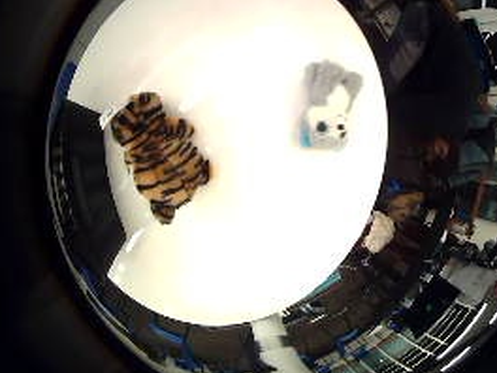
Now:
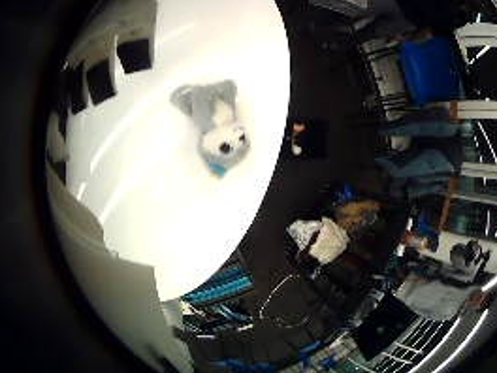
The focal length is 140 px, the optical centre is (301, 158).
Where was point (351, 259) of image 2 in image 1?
[396, 248]
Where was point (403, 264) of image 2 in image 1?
[446, 249]
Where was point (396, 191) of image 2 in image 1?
[438, 181]
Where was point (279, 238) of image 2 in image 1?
hidden
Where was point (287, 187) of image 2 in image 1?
hidden
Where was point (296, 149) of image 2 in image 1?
hidden
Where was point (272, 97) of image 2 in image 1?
[378, 124]
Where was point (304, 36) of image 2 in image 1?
hidden
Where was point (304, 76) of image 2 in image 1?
hidden
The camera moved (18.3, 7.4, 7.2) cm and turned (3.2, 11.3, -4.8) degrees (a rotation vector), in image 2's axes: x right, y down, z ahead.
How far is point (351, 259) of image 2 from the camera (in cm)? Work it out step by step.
Same point in image 1: (396, 248)
Lens distortion: too large to triangulate
Depth ≈ 119.1 cm
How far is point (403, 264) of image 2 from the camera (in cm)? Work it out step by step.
Same point in image 1: (446, 249)
Lens distortion: too large to triangulate
Depth ≈ 69.9 cm
